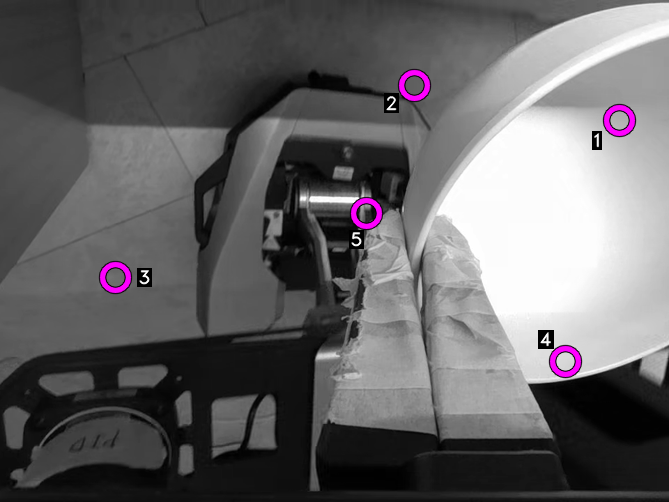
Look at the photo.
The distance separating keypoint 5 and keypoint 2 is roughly 37 cm.
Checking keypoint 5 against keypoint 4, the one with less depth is keypoint 4.
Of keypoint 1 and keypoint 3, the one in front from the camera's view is keypoint 1.
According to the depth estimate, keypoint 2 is 113 cm from the camera.
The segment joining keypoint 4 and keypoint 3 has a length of 123 cm.
